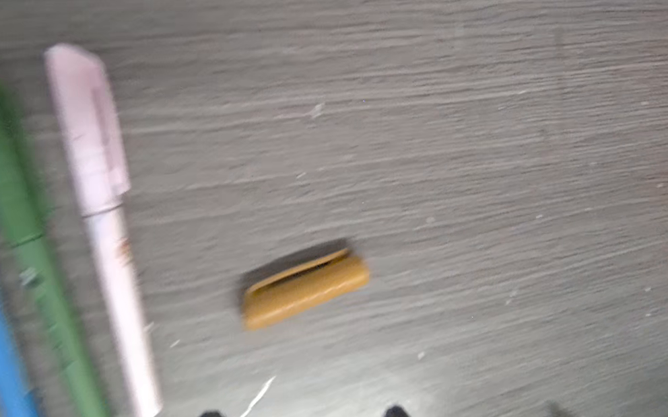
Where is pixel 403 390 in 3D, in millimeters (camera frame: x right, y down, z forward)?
(33, 83, 232)

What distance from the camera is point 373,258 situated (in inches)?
8.64

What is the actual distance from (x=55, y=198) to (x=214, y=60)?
81 mm

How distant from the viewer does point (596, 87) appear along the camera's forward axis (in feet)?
0.851

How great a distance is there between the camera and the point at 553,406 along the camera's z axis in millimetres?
268

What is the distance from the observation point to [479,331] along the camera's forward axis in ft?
0.805

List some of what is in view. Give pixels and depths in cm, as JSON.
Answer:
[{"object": "mustard pen cap", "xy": [305, 288], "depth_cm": 19.7}]

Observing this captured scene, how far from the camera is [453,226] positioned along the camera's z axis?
0.234m

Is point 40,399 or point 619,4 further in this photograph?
point 619,4

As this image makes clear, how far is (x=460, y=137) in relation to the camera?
0.758 feet

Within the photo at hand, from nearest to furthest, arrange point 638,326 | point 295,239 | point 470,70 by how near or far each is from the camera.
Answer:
point 295,239
point 470,70
point 638,326

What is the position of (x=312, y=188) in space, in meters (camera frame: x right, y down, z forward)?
(-0.010, -0.009, 0.205)

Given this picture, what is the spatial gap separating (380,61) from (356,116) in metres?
0.027

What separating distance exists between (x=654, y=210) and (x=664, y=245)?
0.071 ft

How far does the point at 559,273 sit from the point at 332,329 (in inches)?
5.24

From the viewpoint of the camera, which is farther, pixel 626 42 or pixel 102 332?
pixel 626 42

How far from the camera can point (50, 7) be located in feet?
0.525

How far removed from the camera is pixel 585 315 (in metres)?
0.270
